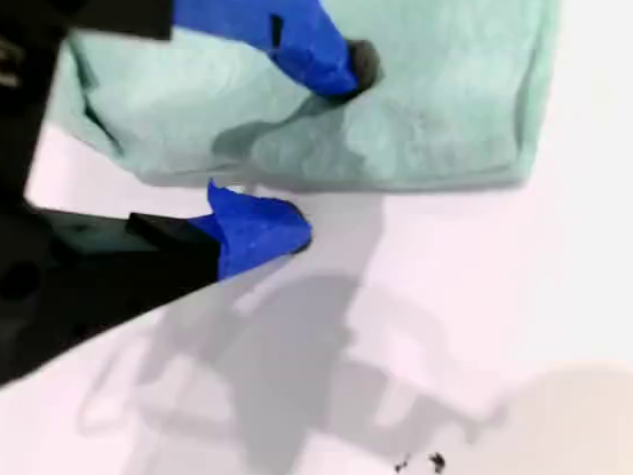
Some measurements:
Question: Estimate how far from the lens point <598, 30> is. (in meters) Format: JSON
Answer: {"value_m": 0.088}

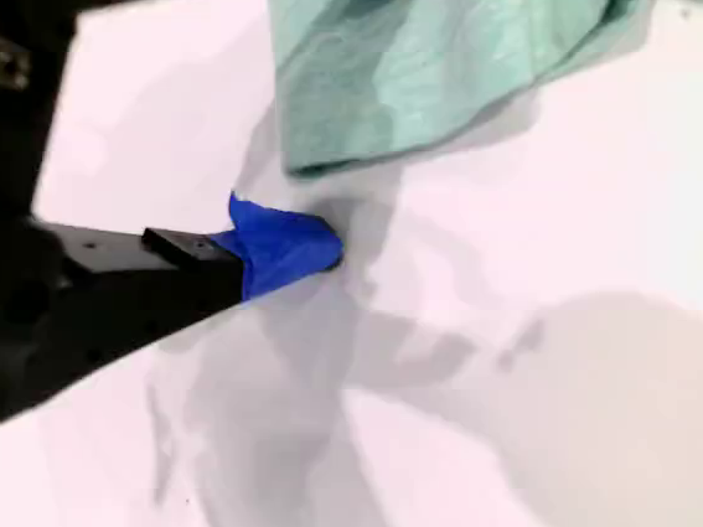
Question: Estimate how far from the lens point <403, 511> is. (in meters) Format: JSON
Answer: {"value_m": 0.086}

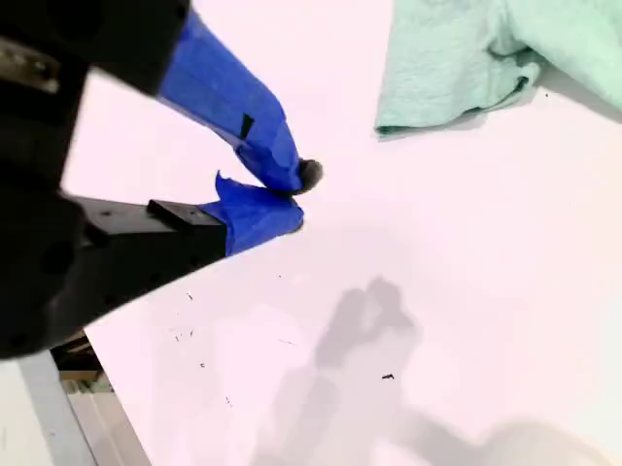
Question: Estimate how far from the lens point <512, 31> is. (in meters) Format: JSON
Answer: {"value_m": 0.137}

